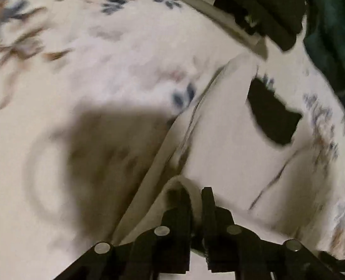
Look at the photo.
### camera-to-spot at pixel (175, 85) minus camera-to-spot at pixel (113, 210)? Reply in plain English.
With the spot at pixel (113, 210) set to zero depth, the spot at pixel (175, 85) sits at 5.1 centimetres.

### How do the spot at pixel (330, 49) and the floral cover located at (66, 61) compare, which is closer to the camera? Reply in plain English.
Between the spot at pixel (330, 49) and the floral cover located at (66, 61), the lens is nearest to the floral cover located at (66, 61).

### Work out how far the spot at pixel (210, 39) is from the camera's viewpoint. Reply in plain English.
The range from the camera to the spot at pixel (210, 39) is 27.4 centimetres.

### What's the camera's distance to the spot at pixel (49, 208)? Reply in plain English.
The spot at pixel (49, 208) appears at a camera distance of 16.5 centimetres.

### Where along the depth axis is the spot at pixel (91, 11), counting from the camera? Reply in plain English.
The camera sees the spot at pixel (91, 11) at a depth of 20.5 centimetres.

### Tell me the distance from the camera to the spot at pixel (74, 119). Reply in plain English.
The distance from the camera to the spot at pixel (74, 119) is 18.9 centimetres.

